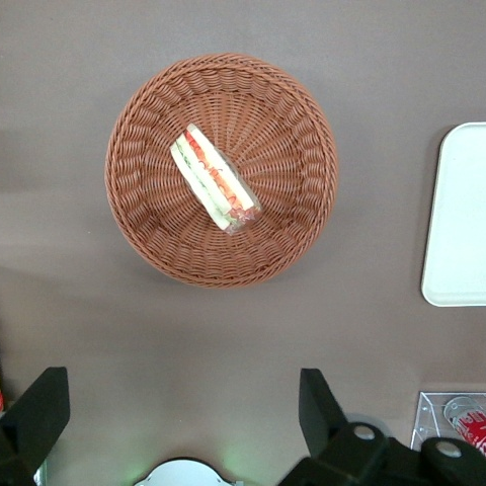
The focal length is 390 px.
Q: 12 centimeters of clearance, enough for the basket @ column 295, row 132? True or false? Don't guess: give none if it isn't shown.
A: False.
Q: Where in the image do you see the sandwich, and how far from the camera (in centimetres)? Don't guess: give none if it isn't shown.
A: column 216, row 179, 45.2 centimeters
